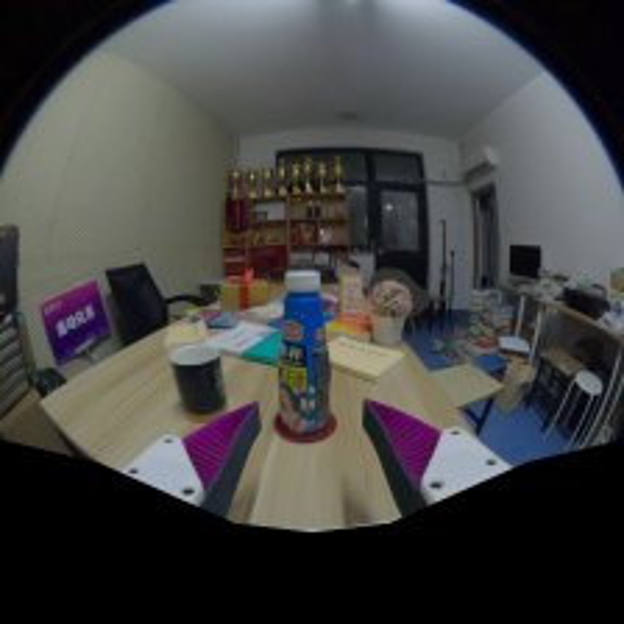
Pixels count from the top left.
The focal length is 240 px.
Can you tell whether the bottle at (305, 355) is broader than 23 millimeters? (yes/no)
Yes.
Estimate the camera's range to the dark cup.
304 millimeters.
Estimate the real-world distance between the bottle at (305, 355) and the dark cup at (199, 374).
156 millimeters.
